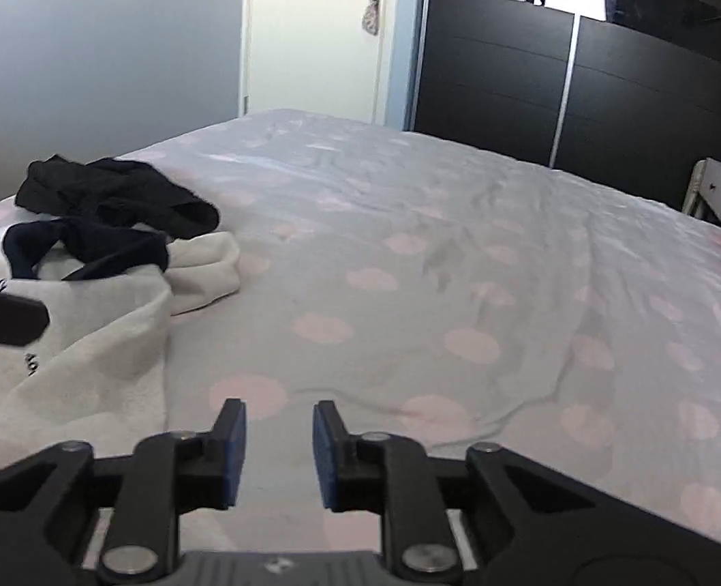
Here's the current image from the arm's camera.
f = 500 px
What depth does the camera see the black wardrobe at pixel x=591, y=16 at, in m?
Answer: 1.87 m.
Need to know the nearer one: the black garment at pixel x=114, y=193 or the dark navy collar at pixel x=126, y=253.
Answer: The dark navy collar.
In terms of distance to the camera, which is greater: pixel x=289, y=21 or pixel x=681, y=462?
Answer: Pixel x=289, y=21.
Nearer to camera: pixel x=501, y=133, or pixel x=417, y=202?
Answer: Pixel x=417, y=202.
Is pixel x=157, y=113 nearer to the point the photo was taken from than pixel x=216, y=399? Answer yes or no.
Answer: No.
